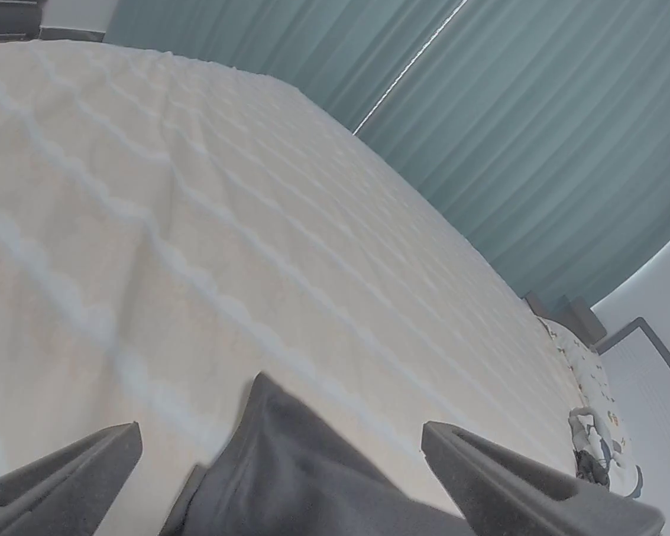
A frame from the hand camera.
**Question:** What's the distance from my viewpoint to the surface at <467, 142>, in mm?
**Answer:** Estimated at 1389 mm.

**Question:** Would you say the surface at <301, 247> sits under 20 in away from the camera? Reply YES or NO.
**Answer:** YES

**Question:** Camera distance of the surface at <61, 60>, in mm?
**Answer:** 226 mm, roughly.

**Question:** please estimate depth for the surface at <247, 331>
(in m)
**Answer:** I'd say 0.187 m.

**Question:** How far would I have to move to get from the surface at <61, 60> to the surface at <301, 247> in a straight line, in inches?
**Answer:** 14.4 in or so.

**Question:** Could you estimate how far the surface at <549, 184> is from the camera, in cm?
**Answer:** 139.3 cm or so.

